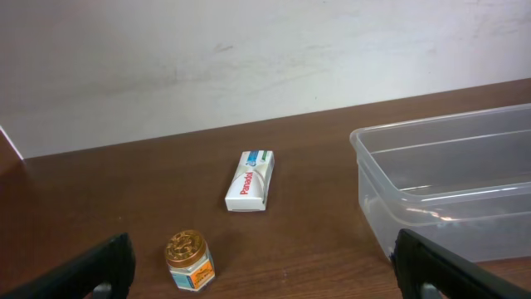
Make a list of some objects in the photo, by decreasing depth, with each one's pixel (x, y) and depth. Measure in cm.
1. clear plastic bin: [461, 182], 35.4 cm
2. small jar with gold lid: [190, 263], 24.9 cm

